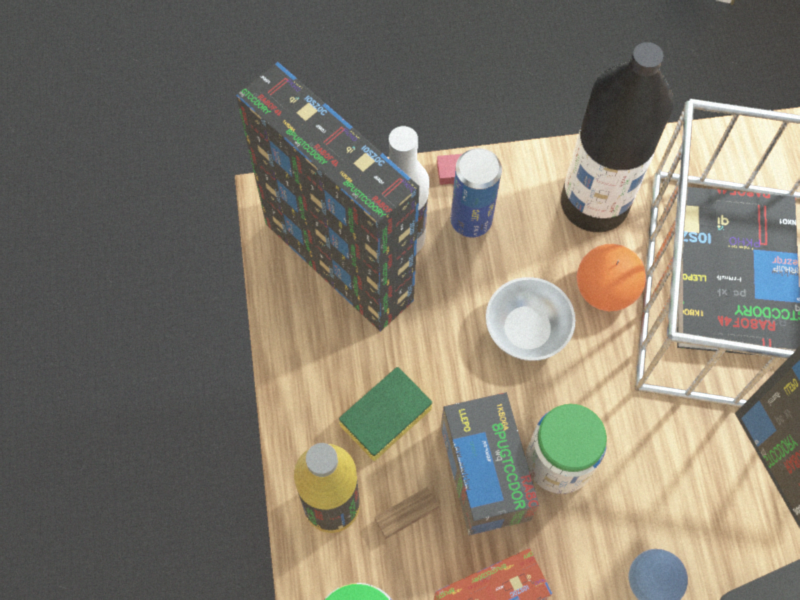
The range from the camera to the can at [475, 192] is 1.3 m.
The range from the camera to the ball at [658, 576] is 1.2 m.
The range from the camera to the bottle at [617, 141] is 1.2 m.
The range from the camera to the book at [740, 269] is 1.3 m.
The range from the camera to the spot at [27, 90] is 2.3 m.
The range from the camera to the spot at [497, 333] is 1.3 m.
